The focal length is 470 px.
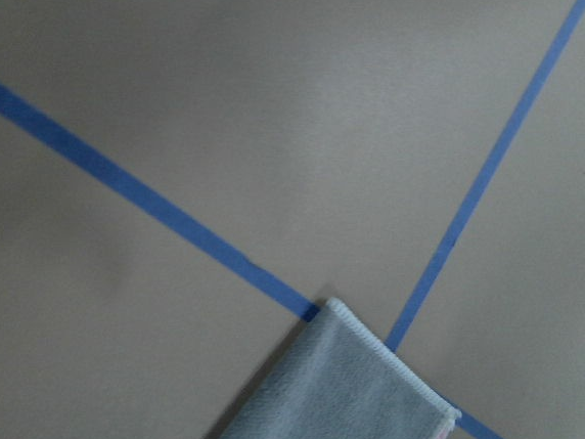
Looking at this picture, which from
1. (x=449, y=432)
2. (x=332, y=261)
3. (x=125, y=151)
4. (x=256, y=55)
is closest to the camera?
(x=125, y=151)

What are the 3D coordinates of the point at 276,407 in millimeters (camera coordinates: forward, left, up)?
(243, 8, -96)

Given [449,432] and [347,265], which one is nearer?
[347,265]

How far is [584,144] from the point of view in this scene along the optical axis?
32.5cm

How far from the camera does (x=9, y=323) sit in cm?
19.1

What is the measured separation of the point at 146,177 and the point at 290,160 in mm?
71

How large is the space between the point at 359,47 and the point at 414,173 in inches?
2.97

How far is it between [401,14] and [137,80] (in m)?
0.148

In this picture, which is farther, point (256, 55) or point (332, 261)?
point (332, 261)

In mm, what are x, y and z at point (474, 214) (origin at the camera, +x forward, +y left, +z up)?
(289, -109, 3)

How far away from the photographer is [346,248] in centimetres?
25.5

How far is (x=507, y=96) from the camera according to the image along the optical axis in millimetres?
295

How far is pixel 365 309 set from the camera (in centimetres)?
26.2

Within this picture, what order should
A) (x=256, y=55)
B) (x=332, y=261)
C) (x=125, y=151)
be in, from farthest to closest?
(x=332, y=261)
(x=256, y=55)
(x=125, y=151)

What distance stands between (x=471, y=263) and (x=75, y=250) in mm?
221

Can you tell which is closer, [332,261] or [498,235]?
[332,261]

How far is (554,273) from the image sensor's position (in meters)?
0.320

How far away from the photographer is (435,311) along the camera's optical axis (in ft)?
0.923

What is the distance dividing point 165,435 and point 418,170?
0.624 feet

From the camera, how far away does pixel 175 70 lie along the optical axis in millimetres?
213

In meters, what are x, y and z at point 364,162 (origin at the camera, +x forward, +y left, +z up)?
(0.256, -0.039, 0.031)

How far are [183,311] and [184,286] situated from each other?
0.039 feet

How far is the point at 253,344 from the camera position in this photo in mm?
236
